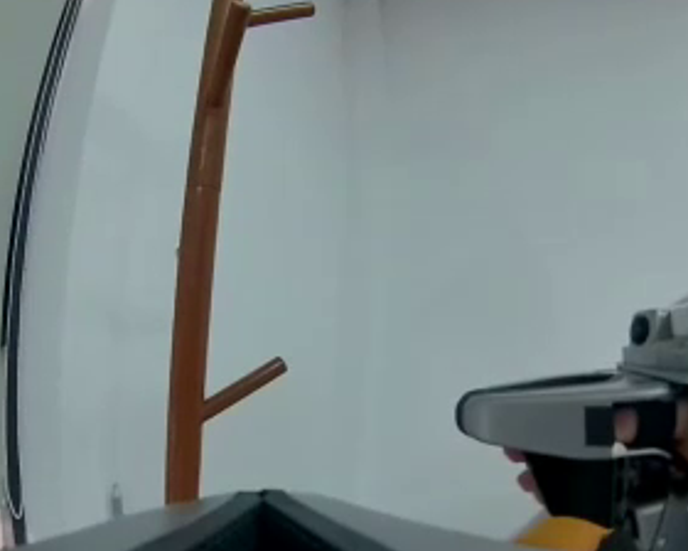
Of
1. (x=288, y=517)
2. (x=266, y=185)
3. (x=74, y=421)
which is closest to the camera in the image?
(x=288, y=517)

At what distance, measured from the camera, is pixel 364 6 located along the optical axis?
54.85 inches

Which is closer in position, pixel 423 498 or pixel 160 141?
pixel 160 141

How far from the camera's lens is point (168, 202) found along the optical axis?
2.153 feet

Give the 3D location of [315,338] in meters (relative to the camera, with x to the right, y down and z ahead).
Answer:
(-0.084, 0.193, 1.134)

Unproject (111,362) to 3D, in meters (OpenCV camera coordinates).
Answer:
(-0.395, 0.147, 0.541)

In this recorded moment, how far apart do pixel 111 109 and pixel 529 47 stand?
1.318 m

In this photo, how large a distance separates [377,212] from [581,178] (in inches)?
25.66

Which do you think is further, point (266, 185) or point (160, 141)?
point (266, 185)

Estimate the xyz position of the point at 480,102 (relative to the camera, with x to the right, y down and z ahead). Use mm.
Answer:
(471, -581, 1225)

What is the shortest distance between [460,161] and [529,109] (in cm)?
28.7

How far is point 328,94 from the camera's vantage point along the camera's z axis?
1.237 meters

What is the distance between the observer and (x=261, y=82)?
3.078 feet

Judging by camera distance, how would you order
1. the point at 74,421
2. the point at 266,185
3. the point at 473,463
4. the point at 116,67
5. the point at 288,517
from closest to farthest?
the point at 288,517
the point at 74,421
the point at 116,67
the point at 266,185
the point at 473,463

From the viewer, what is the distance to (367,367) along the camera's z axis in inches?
47.59

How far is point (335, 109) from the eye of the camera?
1279 millimetres

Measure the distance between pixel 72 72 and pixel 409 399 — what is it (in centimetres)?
123.9

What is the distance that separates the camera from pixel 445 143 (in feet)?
4.084

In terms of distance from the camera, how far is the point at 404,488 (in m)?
1.125

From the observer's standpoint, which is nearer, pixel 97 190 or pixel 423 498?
pixel 97 190

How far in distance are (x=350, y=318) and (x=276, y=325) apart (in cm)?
35.4

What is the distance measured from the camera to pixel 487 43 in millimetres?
1240

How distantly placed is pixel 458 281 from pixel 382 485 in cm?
71.0
